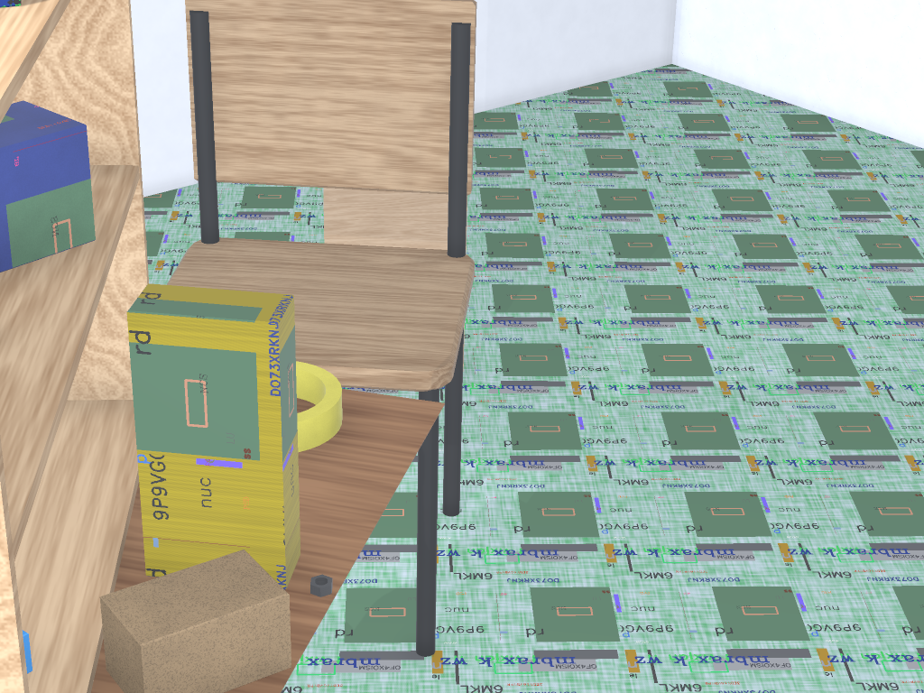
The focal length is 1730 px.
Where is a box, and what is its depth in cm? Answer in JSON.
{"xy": [216, 427], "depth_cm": 100.5}
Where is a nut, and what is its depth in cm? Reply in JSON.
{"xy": [321, 586], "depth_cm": 104.2}
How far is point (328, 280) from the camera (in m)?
2.536
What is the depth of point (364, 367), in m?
2.287
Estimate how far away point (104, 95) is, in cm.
114.2
